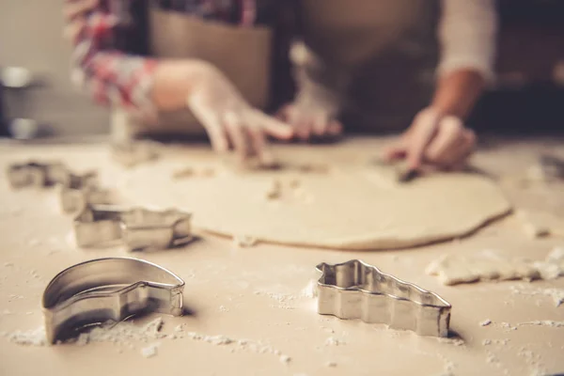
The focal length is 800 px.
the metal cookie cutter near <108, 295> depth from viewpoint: 41.1 cm.
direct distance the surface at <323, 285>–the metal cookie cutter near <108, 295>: 11.2 cm.
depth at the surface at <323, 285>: 42.5 cm.
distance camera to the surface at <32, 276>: 46.7 cm.
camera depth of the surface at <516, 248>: 53.5 cm.
